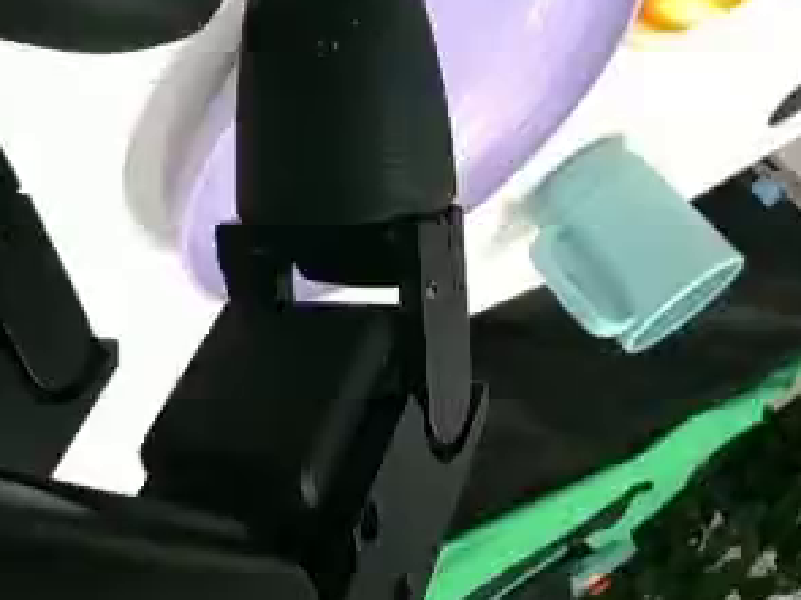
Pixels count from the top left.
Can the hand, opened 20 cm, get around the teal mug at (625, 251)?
Yes
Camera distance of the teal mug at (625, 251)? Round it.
56 cm or so.
